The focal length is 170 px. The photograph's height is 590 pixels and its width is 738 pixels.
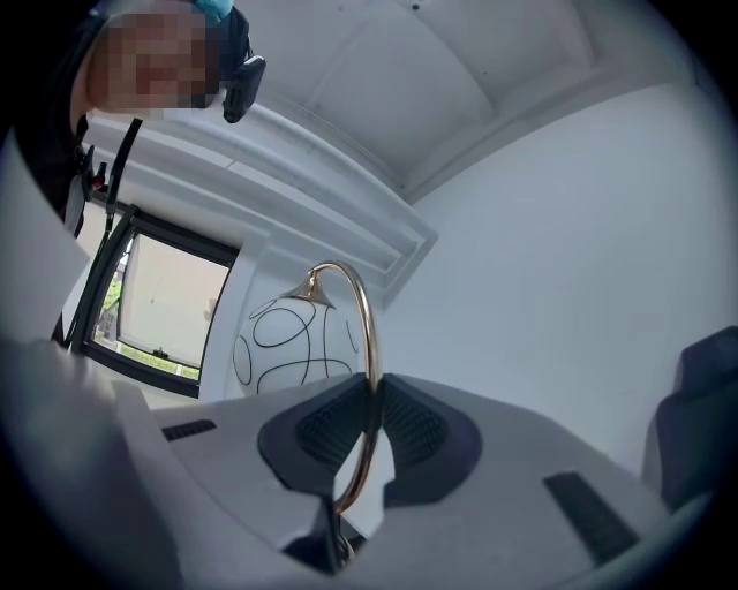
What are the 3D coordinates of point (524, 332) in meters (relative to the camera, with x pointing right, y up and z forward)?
(0.597, -0.154, 0.541)

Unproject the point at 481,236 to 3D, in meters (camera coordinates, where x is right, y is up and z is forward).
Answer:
(0.579, 0.296, 0.801)

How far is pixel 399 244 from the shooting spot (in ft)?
3.857

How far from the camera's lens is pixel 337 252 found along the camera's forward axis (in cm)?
117.8

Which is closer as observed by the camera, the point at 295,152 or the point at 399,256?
the point at 295,152

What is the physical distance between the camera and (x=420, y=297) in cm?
104.3

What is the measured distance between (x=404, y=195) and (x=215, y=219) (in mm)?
1650

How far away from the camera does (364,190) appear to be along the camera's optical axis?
79.6 centimetres

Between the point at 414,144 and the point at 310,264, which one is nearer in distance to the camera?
the point at 310,264

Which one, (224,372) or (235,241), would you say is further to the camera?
(235,241)

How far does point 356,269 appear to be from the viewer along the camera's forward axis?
4.092ft

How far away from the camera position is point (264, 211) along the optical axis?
0.920 metres

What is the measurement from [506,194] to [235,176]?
4.908ft

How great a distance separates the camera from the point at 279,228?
95.7 cm

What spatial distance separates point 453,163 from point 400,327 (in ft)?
4.729

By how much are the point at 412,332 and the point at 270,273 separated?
2.882 feet

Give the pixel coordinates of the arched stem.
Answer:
(369, 335)

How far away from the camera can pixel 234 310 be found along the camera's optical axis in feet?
2.201
